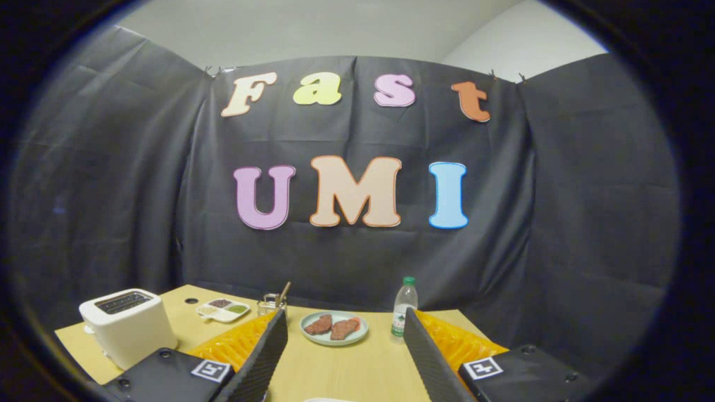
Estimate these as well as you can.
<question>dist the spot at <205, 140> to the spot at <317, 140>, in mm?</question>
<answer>Straight line: 671 mm.</answer>
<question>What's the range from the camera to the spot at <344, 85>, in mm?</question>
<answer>1050 mm.</answer>
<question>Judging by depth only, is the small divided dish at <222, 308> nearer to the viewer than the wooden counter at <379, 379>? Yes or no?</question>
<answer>No</answer>
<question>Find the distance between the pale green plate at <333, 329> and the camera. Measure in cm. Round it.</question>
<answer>Estimated at 57 cm.</answer>
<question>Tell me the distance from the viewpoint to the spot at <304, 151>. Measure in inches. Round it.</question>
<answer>40 in from the camera.</answer>
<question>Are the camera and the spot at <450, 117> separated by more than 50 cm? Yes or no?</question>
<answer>Yes</answer>
